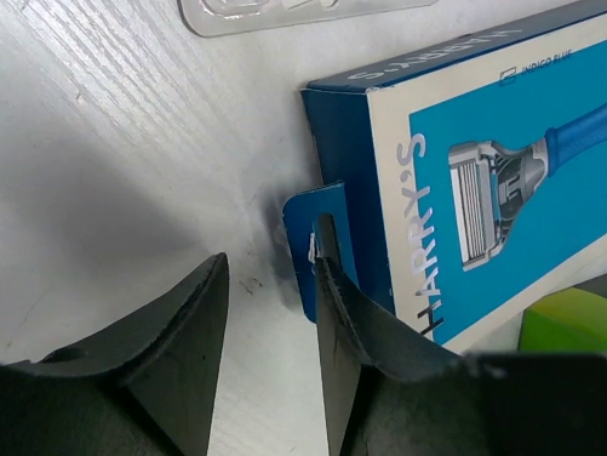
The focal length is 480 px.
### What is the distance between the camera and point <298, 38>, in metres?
approximately 0.153 m

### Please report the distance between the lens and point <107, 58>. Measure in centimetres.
approximately 12.6 cm

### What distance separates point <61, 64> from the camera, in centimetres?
approximately 12.1 cm

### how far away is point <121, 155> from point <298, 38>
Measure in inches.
approximately 2.7 in

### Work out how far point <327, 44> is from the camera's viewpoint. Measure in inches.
approximately 6.3 in

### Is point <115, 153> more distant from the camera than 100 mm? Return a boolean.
true

